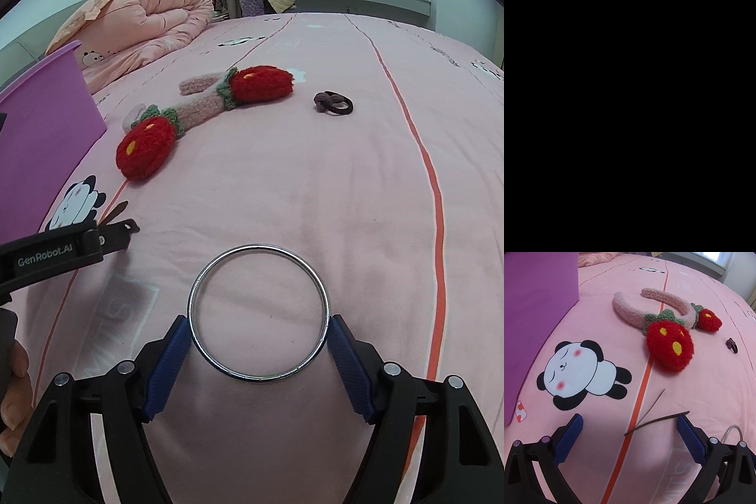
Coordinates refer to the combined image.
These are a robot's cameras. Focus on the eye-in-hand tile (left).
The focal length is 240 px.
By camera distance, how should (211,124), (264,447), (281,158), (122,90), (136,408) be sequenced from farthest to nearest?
(122,90) → (211,124) → (281,158) → (264,447) → (136,408)

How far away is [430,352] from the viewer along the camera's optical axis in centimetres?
8.4

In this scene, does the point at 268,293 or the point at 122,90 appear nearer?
the point at 268,293

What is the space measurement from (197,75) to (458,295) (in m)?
0.470

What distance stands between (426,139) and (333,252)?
154mm

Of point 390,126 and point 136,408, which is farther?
point 390,126

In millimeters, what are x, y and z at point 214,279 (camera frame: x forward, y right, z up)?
(130, -21, -15)

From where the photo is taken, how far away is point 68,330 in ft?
0.442

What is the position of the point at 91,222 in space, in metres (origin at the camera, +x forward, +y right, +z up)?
(0.093, -0.075, 0.014)

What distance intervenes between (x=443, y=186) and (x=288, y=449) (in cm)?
19.0

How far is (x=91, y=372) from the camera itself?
0.115 metres

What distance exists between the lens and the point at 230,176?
16.6 centimetres

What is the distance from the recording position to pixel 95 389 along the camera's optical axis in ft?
0.206

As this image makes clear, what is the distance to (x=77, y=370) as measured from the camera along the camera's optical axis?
0.385 ft

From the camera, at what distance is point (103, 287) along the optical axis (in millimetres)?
145

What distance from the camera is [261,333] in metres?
0.111

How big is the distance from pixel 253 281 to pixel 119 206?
0.455 feet
